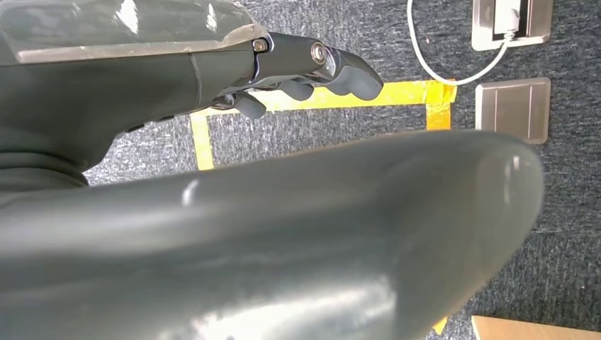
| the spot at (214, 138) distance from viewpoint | 740 millimeters. |
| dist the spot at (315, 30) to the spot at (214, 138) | 339 millimeters. |
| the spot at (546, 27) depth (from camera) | 512 millimeters. |
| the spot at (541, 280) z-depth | 627 millimeters. |
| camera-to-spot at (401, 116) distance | 614 millimeters. |
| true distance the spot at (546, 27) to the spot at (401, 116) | 271 millimeters. |
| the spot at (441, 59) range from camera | 569 millimeters. |
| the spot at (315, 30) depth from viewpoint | 613 millimeters. |
